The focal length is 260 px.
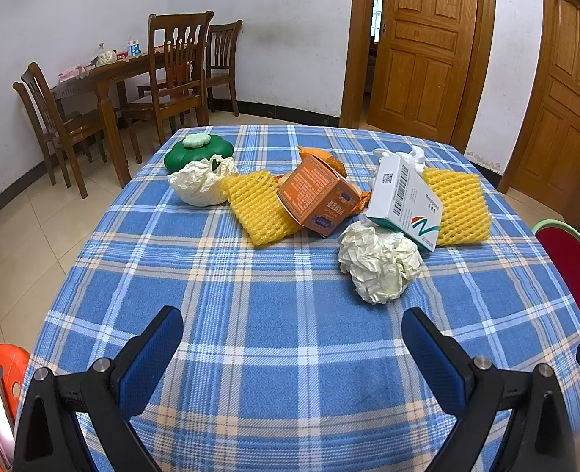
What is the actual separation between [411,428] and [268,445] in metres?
0.084

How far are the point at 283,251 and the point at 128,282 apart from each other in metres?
0.138

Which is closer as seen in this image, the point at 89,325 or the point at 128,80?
the point at 89,325

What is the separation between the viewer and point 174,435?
0.108 m

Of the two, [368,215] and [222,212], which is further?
[222,212]

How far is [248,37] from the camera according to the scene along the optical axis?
1704mm

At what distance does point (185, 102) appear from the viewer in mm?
1257

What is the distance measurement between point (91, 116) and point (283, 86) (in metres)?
1.491

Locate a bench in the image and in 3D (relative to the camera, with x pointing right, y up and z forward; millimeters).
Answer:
[255, 356], at (-22, -76, 152)

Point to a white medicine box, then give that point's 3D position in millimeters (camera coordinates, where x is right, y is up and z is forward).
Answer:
(405, 203), at (83, 23, 173)

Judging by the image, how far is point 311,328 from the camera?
0.167m

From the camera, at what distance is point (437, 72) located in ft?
4.685

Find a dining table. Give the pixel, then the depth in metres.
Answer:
(99,76), 0.815 metres

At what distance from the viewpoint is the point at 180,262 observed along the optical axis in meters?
0.206

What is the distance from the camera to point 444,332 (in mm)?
159

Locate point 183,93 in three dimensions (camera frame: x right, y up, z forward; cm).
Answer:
(-64.3, 85.0, 130.4)

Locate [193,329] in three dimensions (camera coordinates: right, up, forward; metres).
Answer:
(-0.067, -0.065, 0.163)

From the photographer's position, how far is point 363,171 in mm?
328

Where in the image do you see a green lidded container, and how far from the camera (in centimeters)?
(198, 150), 30.6 centimeters

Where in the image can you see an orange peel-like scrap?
(323, 156)

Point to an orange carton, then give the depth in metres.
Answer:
(317, 195), 0.197 metres

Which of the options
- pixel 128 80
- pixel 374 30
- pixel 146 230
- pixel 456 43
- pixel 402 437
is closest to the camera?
pixel 402 437

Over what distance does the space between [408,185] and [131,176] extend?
167.4 centimetres
